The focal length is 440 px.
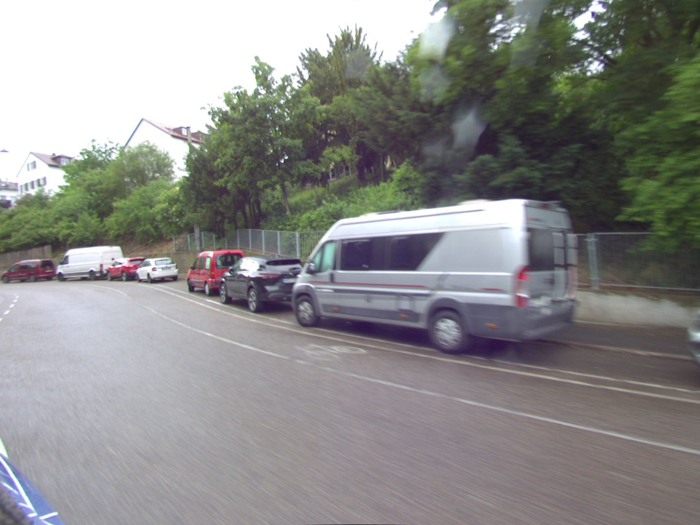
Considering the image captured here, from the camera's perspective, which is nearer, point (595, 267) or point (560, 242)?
point (560, 242)

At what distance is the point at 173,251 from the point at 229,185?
684 inches

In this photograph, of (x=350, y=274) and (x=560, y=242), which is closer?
(x=560, y=242)

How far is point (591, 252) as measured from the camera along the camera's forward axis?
9.25 metres

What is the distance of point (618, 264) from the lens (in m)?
10.9

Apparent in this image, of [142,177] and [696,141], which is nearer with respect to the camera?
[696,141]

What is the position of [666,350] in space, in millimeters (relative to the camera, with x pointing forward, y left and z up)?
(7021, -5178, -1400)

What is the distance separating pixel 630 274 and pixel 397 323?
5764 mm

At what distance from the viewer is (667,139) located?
830cm

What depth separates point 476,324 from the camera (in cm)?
693

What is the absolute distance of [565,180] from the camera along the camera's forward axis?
10145 millimetres

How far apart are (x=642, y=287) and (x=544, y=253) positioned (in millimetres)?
3805

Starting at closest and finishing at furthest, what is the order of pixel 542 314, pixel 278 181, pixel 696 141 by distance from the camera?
pixel 542 314
pixel 696 141
pixel 278 181

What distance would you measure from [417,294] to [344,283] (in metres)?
2.01

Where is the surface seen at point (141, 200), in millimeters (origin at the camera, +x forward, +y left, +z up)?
(41775, 19722, 5760)

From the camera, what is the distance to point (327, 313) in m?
9.69

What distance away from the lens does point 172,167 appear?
162 ft

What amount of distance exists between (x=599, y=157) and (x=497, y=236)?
5.70m

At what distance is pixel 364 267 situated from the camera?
8.84 meters

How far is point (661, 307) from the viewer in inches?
334

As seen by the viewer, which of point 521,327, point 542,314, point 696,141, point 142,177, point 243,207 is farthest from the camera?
point 142,177

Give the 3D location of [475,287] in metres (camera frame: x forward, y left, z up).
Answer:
(6.92, -2.01, -0.38)

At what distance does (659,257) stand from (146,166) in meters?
46.5
